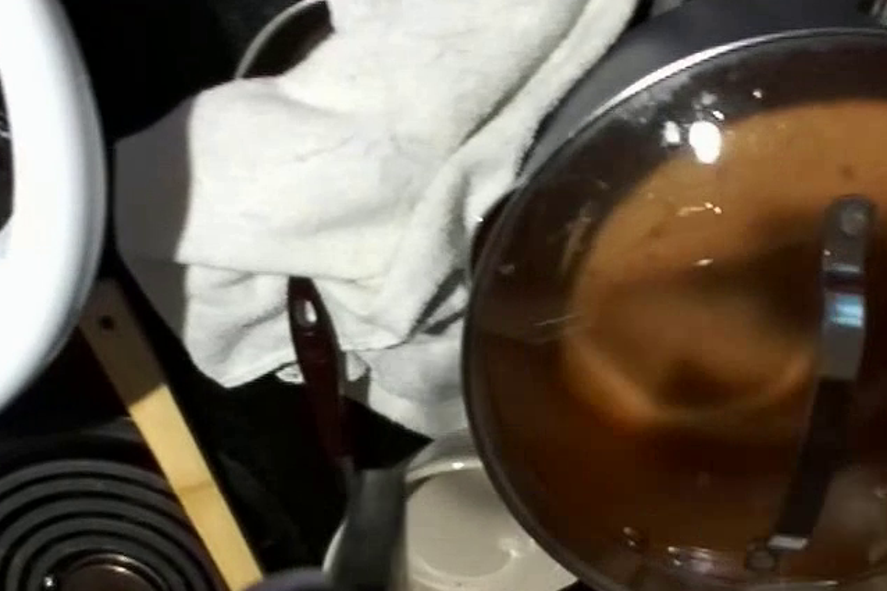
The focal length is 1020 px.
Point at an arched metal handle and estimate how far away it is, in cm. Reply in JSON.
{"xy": [844, 296], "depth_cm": 28.9}
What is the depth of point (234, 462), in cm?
53.2
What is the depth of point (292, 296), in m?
0.437
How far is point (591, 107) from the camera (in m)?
0.329
